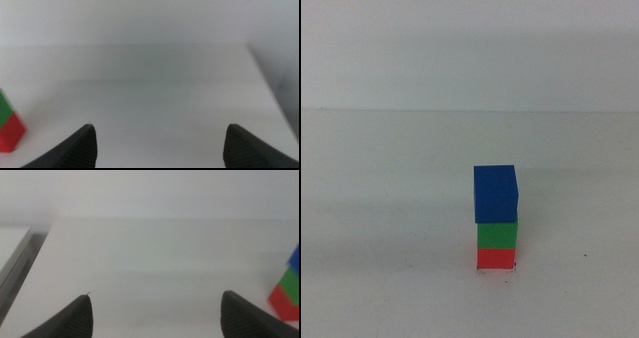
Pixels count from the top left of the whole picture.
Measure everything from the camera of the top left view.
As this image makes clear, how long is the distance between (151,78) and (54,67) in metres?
0.26

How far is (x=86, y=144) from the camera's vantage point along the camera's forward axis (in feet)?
0.33

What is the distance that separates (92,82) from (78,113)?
0.10 m

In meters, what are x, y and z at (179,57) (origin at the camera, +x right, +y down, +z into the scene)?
(0.080, -0.069, 0.574)

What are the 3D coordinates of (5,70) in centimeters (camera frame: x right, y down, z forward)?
(-37.7, -3.5, 55.5)

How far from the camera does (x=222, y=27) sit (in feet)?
1.95

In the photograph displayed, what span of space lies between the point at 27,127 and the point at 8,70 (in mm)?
242

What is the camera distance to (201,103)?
1.406 feet

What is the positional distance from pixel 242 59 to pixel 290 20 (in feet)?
0.57

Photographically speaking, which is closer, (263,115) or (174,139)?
(174,139)

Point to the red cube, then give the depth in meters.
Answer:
[9, 133], 0.353 meters

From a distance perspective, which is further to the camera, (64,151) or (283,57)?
(283,57)

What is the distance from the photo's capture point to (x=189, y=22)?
0.59 m

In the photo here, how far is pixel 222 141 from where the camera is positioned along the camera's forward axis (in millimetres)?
358

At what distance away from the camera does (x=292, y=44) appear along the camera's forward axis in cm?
59.6

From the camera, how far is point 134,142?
36.4 centimetres

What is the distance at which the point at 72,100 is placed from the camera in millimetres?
456

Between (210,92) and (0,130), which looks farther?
(210,92)
